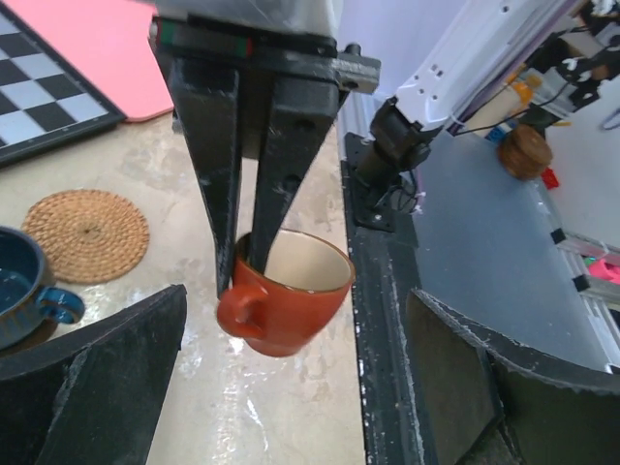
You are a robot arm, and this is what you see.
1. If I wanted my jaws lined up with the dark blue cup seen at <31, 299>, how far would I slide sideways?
Close to 7.4 inches to the left.
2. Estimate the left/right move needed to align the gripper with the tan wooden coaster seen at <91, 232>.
8.2 inches to the left or so.
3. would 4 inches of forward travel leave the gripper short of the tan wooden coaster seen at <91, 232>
yes
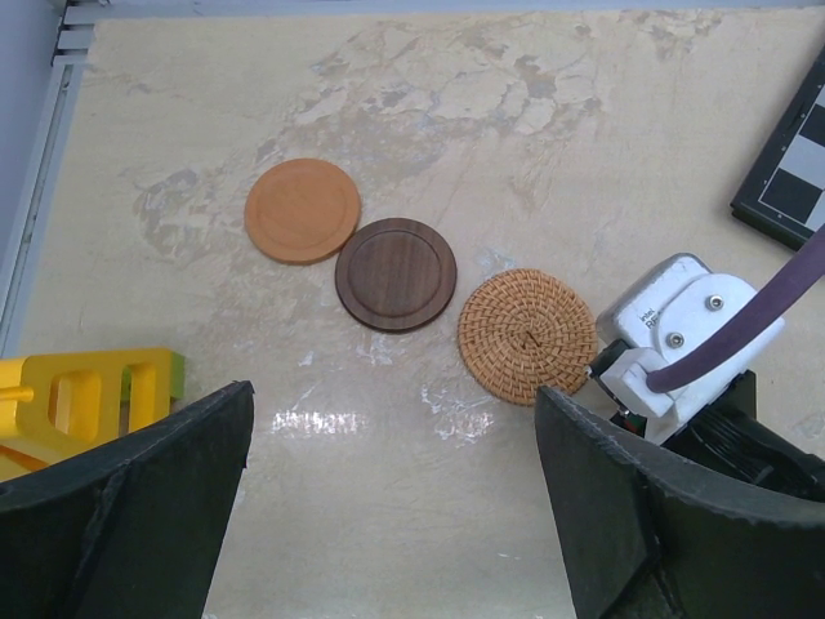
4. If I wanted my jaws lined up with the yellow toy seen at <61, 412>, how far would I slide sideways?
Close to 6.8 inches to the left.
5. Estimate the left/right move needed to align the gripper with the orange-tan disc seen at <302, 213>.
3.2 inches to the left or so.
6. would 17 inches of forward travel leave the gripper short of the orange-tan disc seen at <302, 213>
no
